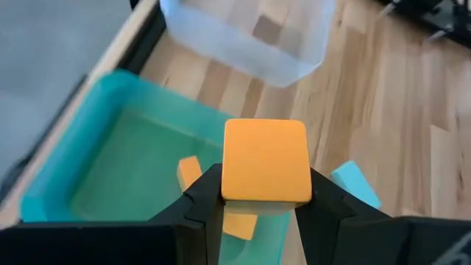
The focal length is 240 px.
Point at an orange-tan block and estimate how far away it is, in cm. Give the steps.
Location: (266, 188)
Opposite edges: (222, 166), (309, 166)
Size in pixels = 309 - 222 = 87 px
Real size ~ 3.0 cm
Distance from the camera = focal length * real size / size in pixels = 240 * 3.0 / 87 = 8.3 cm
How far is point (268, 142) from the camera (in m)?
0.09
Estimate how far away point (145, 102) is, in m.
0.24
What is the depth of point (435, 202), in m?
0.32
